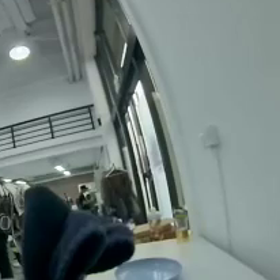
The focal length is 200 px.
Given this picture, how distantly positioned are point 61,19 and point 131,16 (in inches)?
135.60

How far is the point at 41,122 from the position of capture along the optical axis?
5419 mm

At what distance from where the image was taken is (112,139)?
4869 millimetres

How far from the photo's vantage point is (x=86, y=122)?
570.4 centimetres

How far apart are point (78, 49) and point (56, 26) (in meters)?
0.81

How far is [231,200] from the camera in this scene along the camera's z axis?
3.030 feet

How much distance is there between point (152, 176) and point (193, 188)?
179.3 centimetres

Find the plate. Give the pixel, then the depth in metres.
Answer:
(148, 273), 0.748 metres

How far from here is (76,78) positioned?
598.5 centimetres

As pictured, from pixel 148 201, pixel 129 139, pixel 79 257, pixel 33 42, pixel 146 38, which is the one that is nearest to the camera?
pixel 79 257

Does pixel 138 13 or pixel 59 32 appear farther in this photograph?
pixel 59 32

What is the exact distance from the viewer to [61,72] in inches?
229.43

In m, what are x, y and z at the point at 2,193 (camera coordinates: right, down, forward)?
(-1.314, 0.511, 1.623)

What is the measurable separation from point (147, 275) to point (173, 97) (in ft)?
3.26

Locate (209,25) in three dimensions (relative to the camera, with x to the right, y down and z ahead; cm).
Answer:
(30.7, -45.8, 85.2)

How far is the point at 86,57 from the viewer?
5.32m

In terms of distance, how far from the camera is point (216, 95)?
943 mm

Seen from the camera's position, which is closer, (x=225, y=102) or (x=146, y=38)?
(x=225, y=102)
